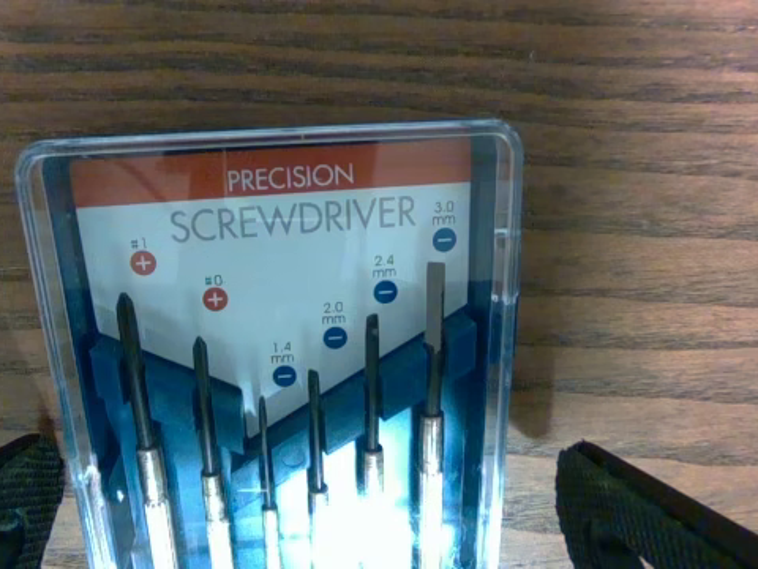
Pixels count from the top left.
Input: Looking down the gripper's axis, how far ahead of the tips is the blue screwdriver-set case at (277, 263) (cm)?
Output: Looks like 0.8 centimetres.
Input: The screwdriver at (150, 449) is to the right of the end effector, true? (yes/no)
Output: no
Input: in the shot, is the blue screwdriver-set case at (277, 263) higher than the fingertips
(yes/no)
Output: Yes.
